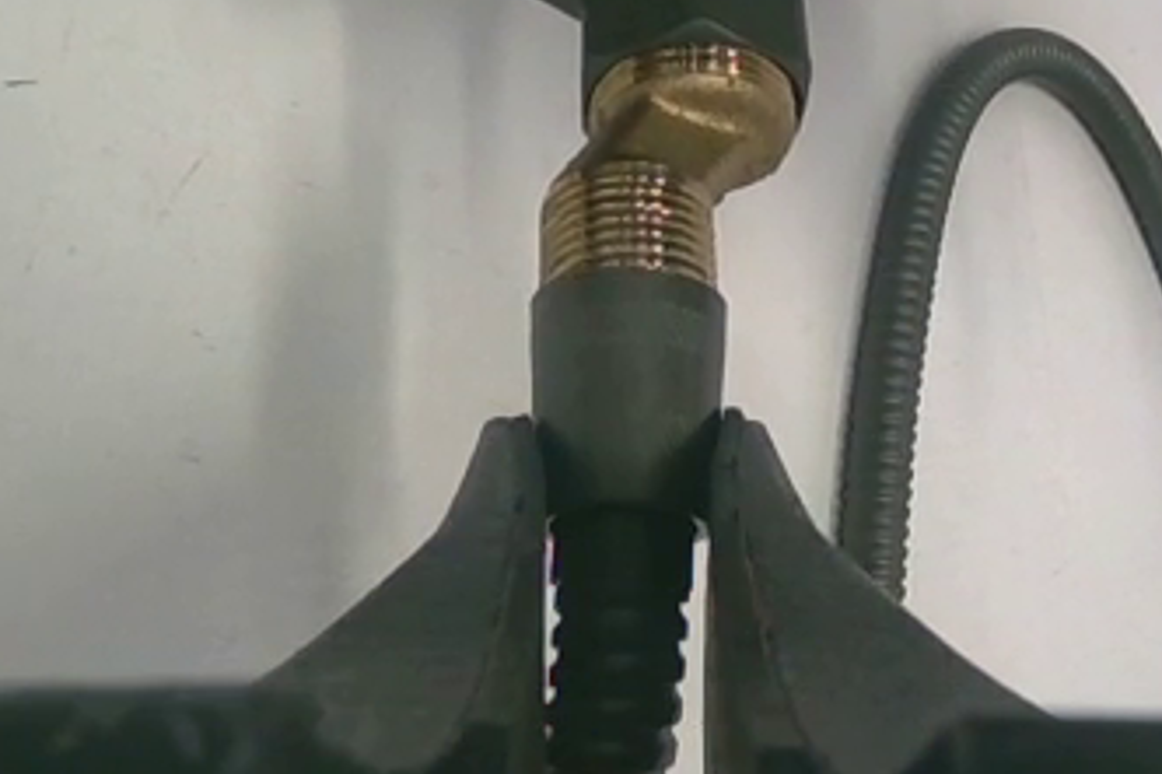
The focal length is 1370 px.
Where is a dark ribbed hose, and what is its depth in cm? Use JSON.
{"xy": [1016, 54], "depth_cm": 34.0}
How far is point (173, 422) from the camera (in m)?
0.180
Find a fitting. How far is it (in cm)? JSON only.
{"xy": [691, 124], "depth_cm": 15.3}
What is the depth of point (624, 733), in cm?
12.8
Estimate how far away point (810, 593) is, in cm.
9.7
